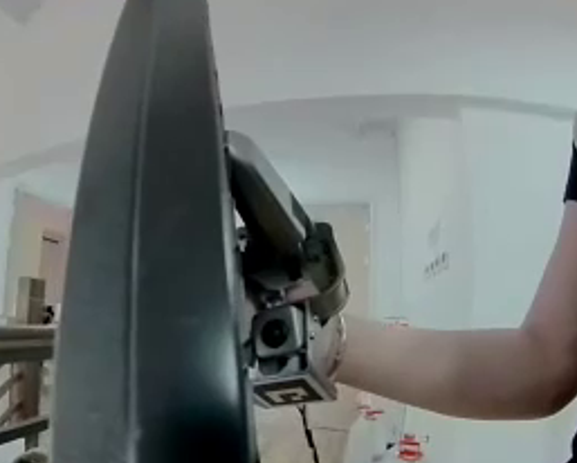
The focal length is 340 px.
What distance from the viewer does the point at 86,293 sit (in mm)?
67

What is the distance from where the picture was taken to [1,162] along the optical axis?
2.245 metres

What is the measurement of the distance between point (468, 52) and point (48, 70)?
112.28 inches

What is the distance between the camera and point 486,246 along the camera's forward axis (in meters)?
1.586

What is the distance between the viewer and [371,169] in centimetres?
364.5

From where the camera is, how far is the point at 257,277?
228 millimetres

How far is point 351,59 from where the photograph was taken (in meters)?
1.919

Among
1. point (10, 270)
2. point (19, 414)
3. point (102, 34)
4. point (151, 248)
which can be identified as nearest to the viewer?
point (151, 248)

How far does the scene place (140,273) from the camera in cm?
7.0

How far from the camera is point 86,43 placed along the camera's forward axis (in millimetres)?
2261

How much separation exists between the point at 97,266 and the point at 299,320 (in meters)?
0.152

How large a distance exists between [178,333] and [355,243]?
382.2 cm

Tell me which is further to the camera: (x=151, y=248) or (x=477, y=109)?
(x=477, y=109)

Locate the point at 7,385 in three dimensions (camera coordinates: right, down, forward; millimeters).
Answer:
(-1863, 944, 1620)

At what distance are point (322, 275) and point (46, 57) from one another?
3.213 meters

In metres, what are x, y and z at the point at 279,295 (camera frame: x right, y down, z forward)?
(-0.005, 0.042, 0.227)

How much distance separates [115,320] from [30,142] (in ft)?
9.742

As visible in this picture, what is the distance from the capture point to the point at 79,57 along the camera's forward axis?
225.0cm

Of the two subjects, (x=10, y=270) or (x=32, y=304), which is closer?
(x=32, y=304)

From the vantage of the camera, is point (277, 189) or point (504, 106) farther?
point (504, 106)

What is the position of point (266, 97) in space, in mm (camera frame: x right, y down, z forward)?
(-109, -755, 1952)

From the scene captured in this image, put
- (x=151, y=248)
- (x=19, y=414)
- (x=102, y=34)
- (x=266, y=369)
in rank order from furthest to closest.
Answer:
(x=102, y=34)
(x=19, y=414)
(x=266, y=369)
(x=151, y=248)

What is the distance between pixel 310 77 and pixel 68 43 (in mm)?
1929
